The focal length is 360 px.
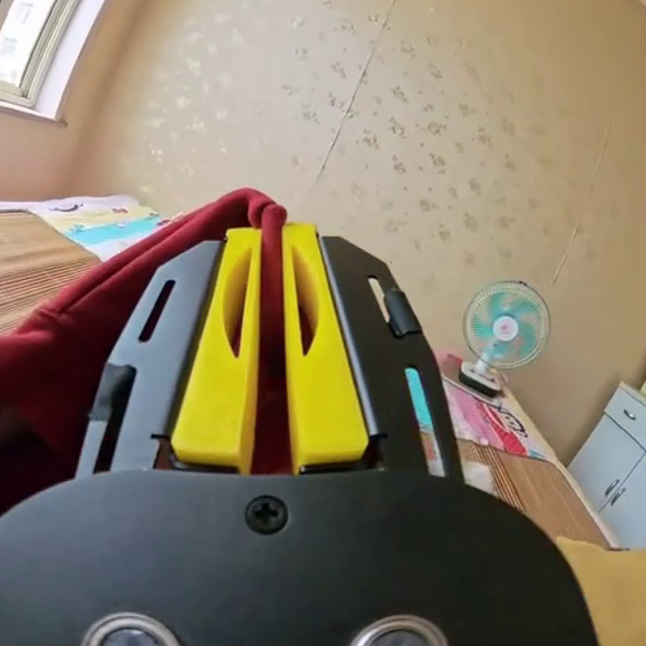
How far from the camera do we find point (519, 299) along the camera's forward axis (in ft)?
5.253

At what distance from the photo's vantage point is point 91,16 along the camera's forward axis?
4.153ft

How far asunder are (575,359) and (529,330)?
0.747 m

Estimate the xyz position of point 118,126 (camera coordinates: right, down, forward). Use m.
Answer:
(-1.286, -1.195, 1.794)

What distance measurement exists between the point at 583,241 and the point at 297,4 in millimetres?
2156

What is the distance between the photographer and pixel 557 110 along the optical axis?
1.593m

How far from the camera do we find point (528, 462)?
1.219 metres

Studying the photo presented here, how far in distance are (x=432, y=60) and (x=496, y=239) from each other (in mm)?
1038

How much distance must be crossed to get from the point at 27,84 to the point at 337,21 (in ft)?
6.307

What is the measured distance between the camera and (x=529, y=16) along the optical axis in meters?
1.409

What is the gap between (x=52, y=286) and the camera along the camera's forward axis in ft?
2.728

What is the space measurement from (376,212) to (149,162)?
139.2 cm

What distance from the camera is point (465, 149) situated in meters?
1.729

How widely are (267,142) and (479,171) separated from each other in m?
1.181

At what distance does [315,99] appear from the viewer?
169.7 cm

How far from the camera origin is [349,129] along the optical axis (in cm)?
174.0

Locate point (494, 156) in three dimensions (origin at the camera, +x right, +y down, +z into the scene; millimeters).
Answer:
(967, -840, 1723)

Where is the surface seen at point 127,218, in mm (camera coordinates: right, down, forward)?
(-998, -501, 1612)
